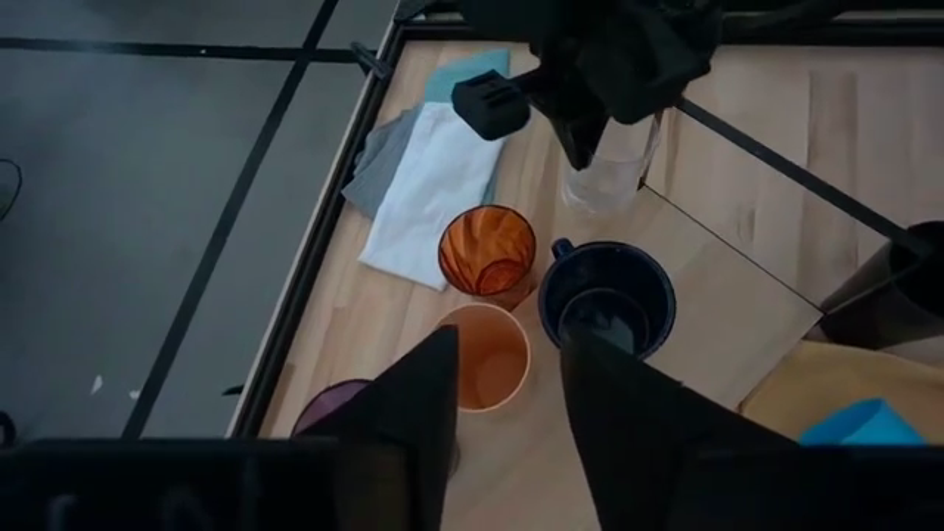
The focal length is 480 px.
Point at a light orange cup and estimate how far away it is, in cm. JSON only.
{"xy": [493, 338], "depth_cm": 38.5}
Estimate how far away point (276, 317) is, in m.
0.568
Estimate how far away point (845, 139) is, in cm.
50.6
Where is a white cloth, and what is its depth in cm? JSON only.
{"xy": [447, 162], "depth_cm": 58.1}
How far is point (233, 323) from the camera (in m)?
1.627
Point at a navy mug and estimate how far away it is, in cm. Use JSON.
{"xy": [608, 294], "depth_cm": 42.4}
